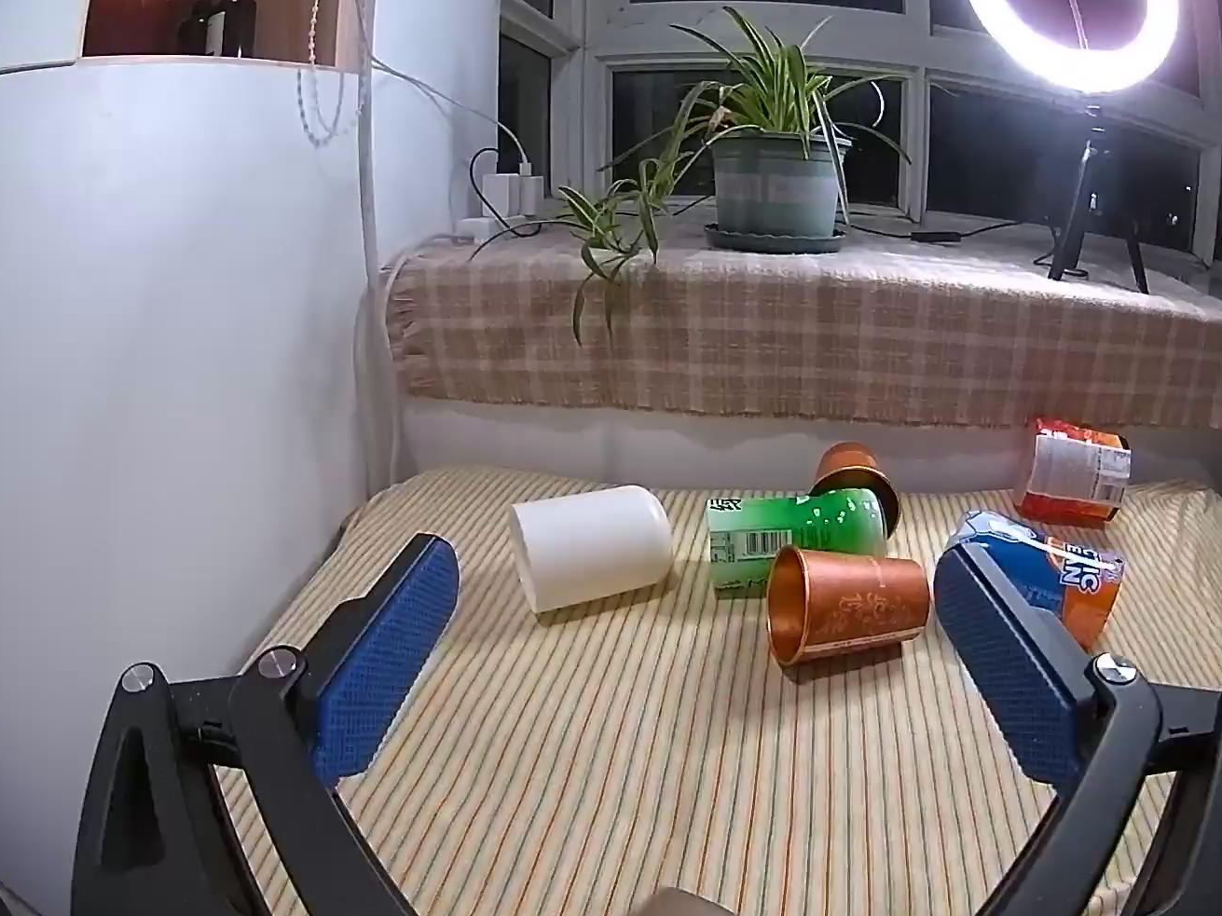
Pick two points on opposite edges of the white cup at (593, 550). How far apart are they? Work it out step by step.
Actual size ≈ 6.9 cm
Endpoints: (584, 492), (602, 599)
Size in pixels = √((602 − 584)² + (599 − 492)²) = 109 px
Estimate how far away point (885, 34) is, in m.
0.97
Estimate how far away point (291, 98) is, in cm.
33.8
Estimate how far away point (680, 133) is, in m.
0.43
